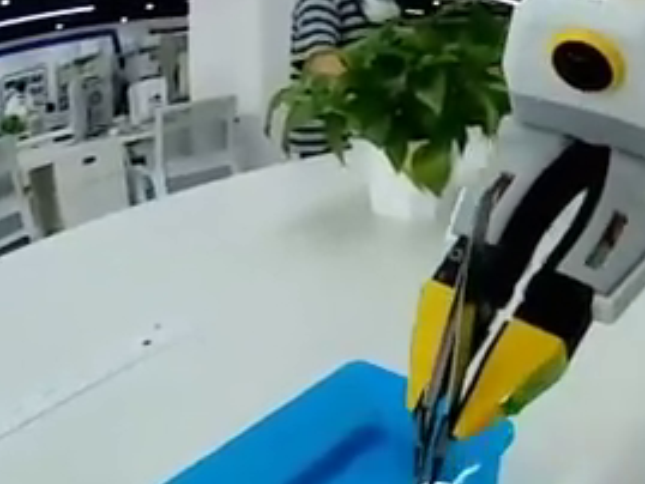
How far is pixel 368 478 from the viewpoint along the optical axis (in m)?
0.290

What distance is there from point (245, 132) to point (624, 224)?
3052 mm

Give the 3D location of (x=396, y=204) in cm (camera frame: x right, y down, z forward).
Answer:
(11.4, -5.8, 78.0)

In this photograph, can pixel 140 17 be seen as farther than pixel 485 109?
Yes

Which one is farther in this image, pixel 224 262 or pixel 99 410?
pixel 224 262

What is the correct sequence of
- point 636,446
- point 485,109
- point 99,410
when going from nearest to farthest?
point 636,446, point 99,410, point 485,109

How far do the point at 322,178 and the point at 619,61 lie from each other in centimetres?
98.6

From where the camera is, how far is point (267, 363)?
43.4cm

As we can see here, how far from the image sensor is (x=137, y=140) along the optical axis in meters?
2.715

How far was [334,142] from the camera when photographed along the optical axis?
76.5 cm

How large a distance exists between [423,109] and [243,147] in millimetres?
2513

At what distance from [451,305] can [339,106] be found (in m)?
0.574

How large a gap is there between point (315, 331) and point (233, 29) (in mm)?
3142

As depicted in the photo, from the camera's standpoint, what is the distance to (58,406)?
1.306 ft

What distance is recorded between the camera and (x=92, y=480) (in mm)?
310

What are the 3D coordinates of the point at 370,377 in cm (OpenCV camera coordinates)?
(2.9, 8.7, 32.0)

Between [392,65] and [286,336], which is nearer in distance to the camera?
[286,336]

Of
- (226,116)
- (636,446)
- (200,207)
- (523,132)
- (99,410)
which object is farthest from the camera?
(226,116)

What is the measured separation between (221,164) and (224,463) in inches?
100.00

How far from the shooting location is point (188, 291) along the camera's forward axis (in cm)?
59.8

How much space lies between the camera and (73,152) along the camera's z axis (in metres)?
2.304

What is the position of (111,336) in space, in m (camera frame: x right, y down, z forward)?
(-0.233, 0.091, 0.510)

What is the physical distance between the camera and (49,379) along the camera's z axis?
0.438 metres
